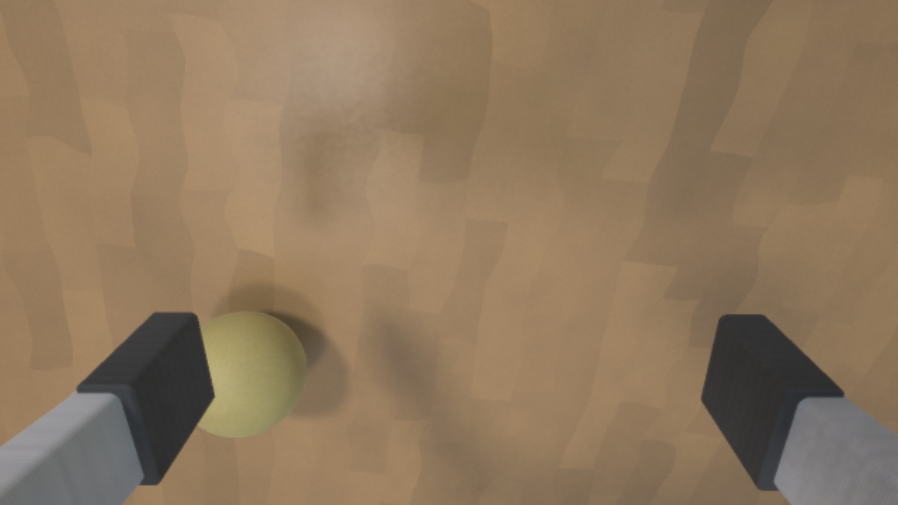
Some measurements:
### Left/right offset of the ball with respect to the end effector in cm?
left: 6.4 cm

### For this image, determine the depth of the ball. I need it in cm.
around 16.8 cm

### Give me the in-plane correction for aiming the gripper at the surface at x=185, y=153. I need it in cm.
left: 8.9 cm, then up: 2.7 cm

### The surface at x=83, y=126 sits on which side of the fingers, left or right?
left

### How far in front of the end effector tip, along its axis, is the surface at x=83, y=126 in cm?
around 7.4 cm

